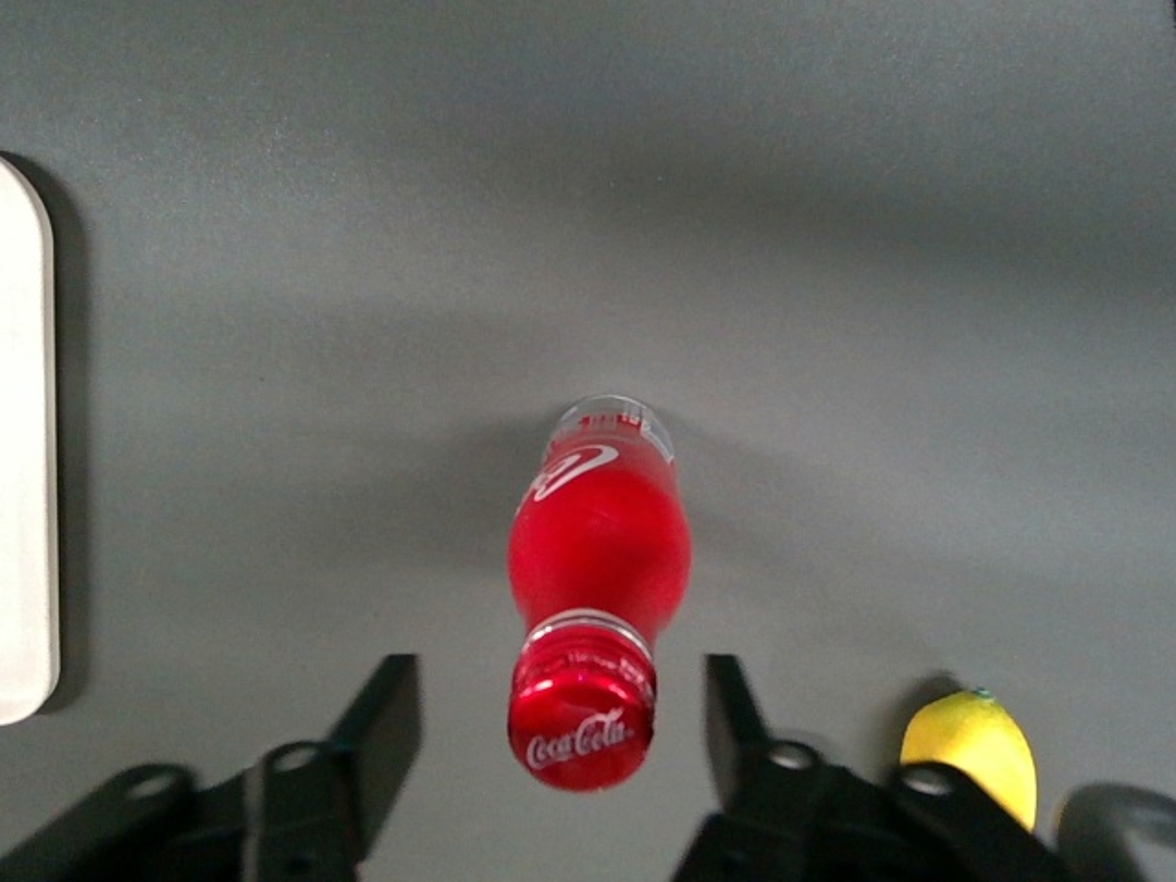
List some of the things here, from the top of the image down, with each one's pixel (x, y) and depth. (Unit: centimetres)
1. white tray: [28, 478]; 30.8 cm
2. red Coca-Cola bottle: [599, 555]; 15.3 cm
3. yellow lemon: [969, 732]; 28.9 cm

